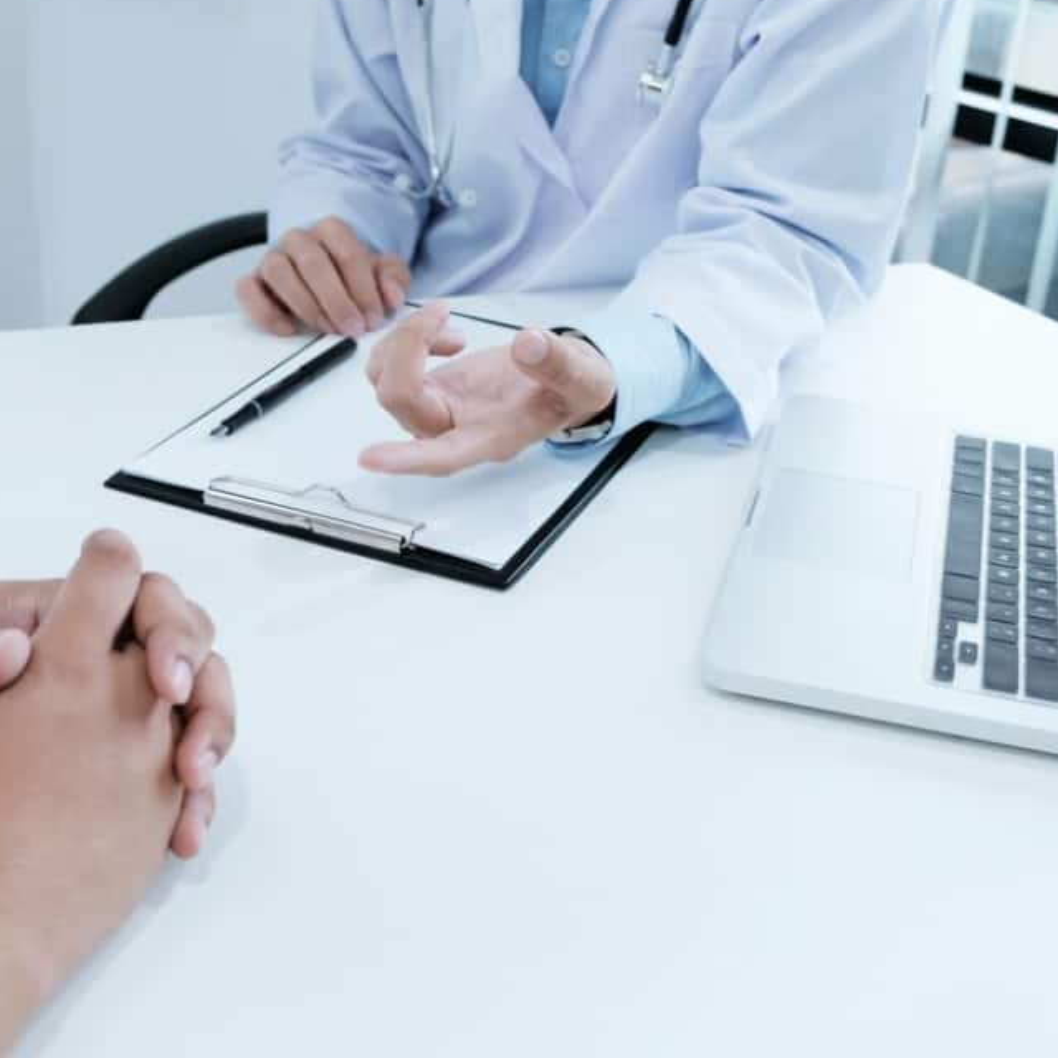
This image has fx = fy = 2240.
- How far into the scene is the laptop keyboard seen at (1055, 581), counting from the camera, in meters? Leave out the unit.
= 1.123
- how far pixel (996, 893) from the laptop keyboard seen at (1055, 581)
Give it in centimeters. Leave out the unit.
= 21.3
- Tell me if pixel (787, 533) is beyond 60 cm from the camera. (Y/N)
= Y
